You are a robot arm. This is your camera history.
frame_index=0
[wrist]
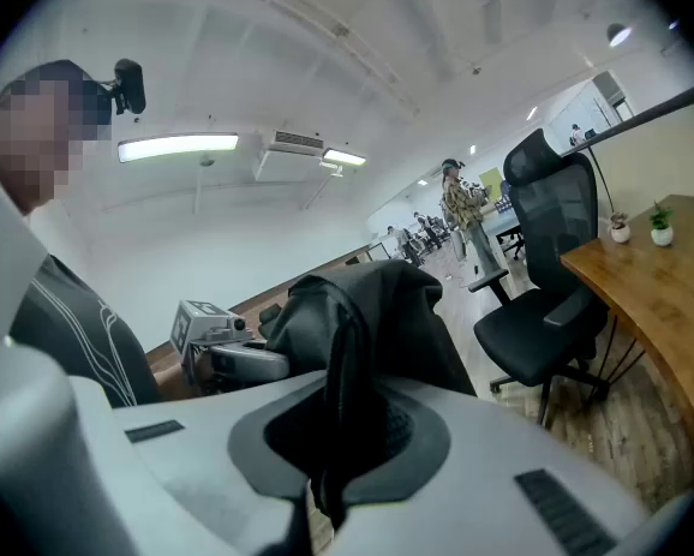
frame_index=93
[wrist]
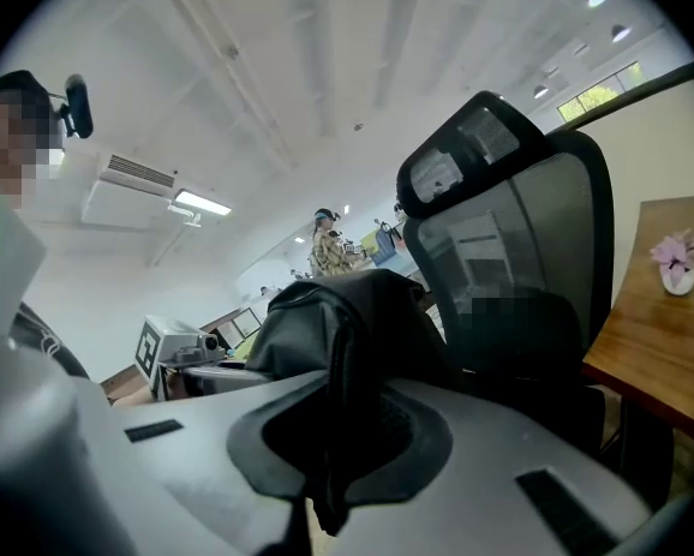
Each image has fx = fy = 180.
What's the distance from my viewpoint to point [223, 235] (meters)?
3.50 m
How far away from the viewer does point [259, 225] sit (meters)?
3.75 m
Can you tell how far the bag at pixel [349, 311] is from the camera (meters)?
0.09 m
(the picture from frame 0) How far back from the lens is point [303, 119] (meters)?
2.23 m
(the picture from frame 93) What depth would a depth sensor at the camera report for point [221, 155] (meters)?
2.14 m
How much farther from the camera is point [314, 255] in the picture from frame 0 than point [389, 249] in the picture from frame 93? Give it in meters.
1.93 m
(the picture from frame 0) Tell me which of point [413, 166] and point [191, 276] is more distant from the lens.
point [413, 166]
